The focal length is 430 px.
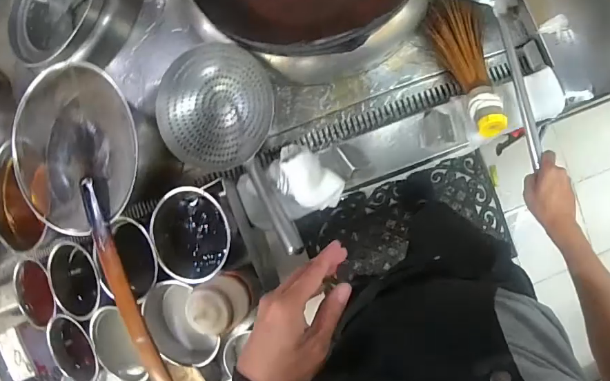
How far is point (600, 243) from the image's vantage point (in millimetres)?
1376

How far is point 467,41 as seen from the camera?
2.256ft

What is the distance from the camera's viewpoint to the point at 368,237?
153.5 cm

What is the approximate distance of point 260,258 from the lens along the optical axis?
2.594 ft

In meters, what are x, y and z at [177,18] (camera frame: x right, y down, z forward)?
(-0.307, -0.382, 0.888)

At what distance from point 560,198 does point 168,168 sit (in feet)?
2.283

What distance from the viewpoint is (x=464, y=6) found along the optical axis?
693 millimetres

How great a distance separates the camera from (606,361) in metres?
0.386

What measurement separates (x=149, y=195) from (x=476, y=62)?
0.632 metres

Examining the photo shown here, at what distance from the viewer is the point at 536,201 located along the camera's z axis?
0.587 meters

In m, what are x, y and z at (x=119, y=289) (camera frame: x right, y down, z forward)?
(-0.327, 0.171, 0.671)

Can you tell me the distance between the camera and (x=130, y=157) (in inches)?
25.87

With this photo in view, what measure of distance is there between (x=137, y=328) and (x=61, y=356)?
0.387m

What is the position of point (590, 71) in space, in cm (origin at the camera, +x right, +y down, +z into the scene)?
(53.3, -22.4, 64.7)

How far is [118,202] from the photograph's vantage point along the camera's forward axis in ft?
2.207
